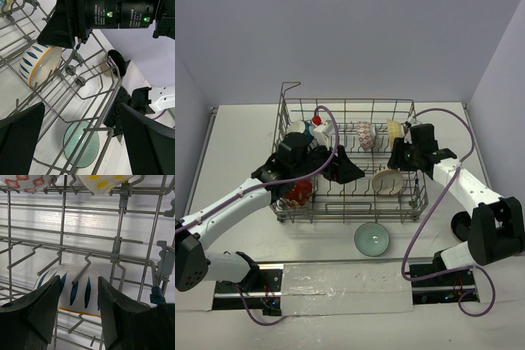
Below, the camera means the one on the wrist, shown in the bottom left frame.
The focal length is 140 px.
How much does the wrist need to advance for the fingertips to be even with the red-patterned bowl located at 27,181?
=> about 3.9in
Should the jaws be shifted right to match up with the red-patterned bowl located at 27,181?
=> no
